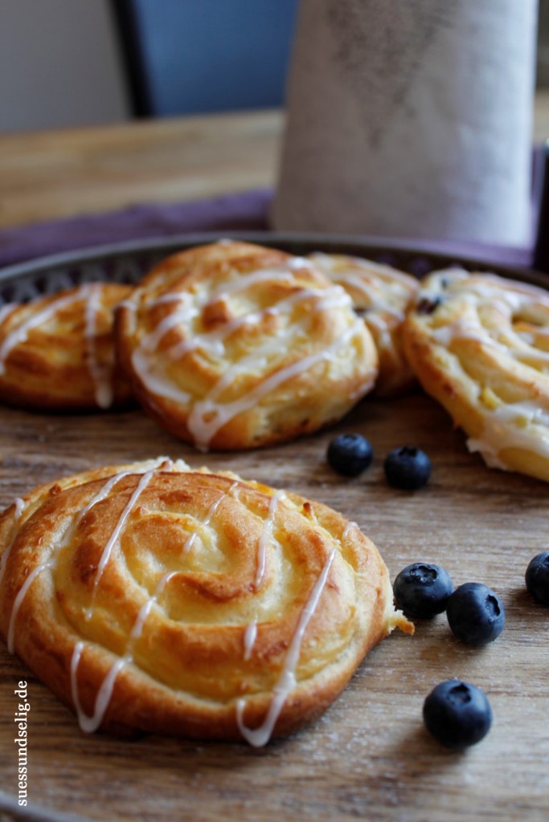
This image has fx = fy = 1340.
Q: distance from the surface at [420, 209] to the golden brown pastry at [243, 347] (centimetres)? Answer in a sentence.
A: From the surface at [420, 209] to the golden brown pastry at [243, 347] it is 14.0 cm.
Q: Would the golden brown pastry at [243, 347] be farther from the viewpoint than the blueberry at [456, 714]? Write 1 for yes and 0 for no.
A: 1
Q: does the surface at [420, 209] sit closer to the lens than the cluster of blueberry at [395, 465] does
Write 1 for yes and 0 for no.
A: 0
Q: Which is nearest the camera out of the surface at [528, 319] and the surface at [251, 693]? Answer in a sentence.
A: In the depth comparison of the surface at [528, 319] and the surface at [251, 693], the closer one is the surface at [251, 693].
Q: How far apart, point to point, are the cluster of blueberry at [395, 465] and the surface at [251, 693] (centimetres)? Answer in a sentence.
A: The real-world distance between the cluster of blueberry at [395, 465] and the surface at [251, 693] is approximately 10.9 cm.
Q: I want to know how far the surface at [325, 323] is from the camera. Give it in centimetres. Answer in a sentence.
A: The photo places the surface at [325, 323] at a depth of 44.9 cm.
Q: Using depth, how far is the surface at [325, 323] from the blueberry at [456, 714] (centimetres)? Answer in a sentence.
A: As the crow flies, the surface at [325, 323] to the blueberry at [456, 714] is 15.6 cm.
